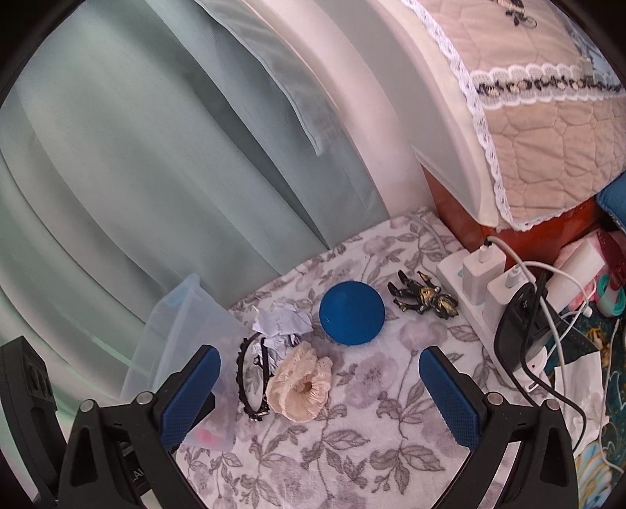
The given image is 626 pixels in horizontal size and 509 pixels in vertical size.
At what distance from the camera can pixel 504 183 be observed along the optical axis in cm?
16.2

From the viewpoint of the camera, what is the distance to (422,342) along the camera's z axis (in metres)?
0.262

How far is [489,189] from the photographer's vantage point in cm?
17.5

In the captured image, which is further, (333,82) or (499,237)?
(333,82)

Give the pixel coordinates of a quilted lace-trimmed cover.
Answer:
[548,137]

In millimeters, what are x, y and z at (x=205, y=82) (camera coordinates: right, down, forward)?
(-149, -268, 227)

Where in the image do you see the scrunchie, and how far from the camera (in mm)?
(301,386), 291 mm

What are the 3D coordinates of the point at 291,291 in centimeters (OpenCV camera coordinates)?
(-4.5, 2.8, 48.0)

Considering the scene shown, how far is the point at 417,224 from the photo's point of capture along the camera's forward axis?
1.261ft

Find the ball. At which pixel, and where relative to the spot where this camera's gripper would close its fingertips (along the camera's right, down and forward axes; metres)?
(351, 312), offset (0.041, 0.004, 0.140)

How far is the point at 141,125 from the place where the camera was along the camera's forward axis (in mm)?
248

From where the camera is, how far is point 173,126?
24.8 cm

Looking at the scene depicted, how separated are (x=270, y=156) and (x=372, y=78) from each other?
0.196 m

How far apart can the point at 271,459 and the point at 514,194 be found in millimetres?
435

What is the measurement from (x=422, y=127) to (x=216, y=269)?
0.439 m

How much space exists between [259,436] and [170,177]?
0.437 metres

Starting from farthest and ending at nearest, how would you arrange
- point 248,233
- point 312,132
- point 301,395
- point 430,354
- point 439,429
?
point 248,233 → point 301,395 → point 312,132 → point 439,429 → point 430,354

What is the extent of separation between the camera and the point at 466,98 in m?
0.126

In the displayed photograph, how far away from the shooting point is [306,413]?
0.913 ft

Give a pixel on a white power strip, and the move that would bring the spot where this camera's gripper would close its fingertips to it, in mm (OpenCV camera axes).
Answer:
[475,316], offset (170, 5, 85)

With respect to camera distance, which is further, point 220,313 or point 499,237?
point 220,313
